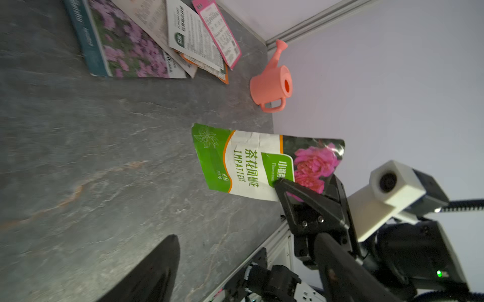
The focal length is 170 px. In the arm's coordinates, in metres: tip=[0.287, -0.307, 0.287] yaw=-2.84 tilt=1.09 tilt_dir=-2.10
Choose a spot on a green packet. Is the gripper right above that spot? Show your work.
Green packet: at (244, 159)
Going straight down, the gripper lands at: (96, 205)
Offset right in the picture ~ 0.075 m
Offset up in the picture ~ 0.056 m
Picture right, in the arm's axes = (cos(yaw), sin(yaw)) = (cos(-2.84), sin(-2.84)) = (-0.955, -0.297)
Picture up, in the arm's axes = (-sin(yaw), cos(yaw)) = (0.297, -0.955)
Move = offset right * picture right + offset up * picture up = 0.075 * (-0.955, -0.297) + 0.056 * (0.297, -0.955) = (-0.055, -0.076) m
New position = tip + move = (0.287, -0.307) + (-0.055, -0.076) = (0.232, -0.383) m
Distance to move = sqrt((-0.055)**2 + (-0.076)**2) = 0.094 m
Lined up (within 0.02 m)? 0.094 >= 0.02, so no
